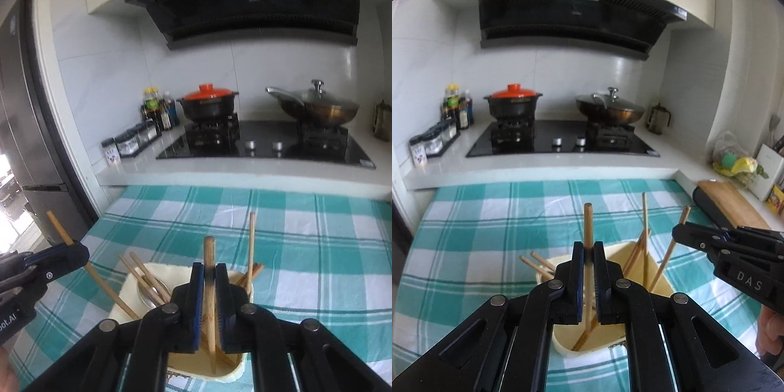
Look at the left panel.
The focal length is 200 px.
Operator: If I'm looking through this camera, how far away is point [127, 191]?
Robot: Roughly 69.6 cm.
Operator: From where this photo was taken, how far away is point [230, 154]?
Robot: Roughly 64.6 cm.
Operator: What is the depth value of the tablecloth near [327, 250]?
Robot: Roughly 34.5 cm.
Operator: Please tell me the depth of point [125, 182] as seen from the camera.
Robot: Roughly 72.5 cm.
